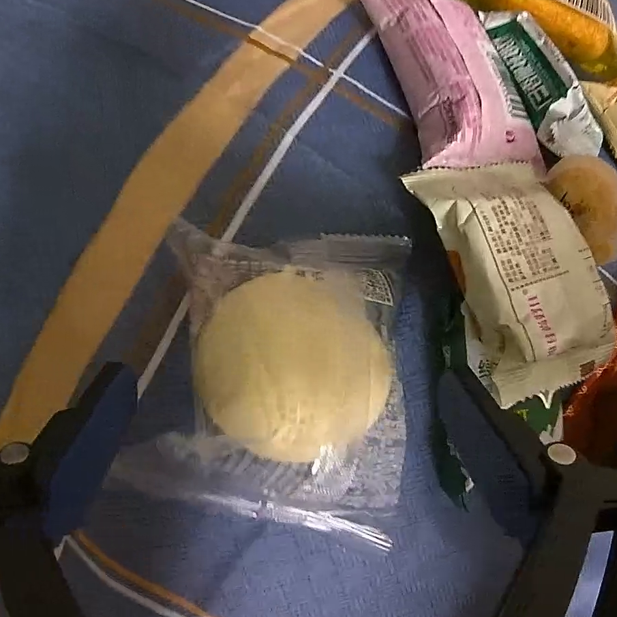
Moving the pink packet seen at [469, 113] over to the pale round bun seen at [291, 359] requires a horizontal shift in the frame to the left.
The vertical direction in the picture that takes the pale round bun to the pink packet is up.
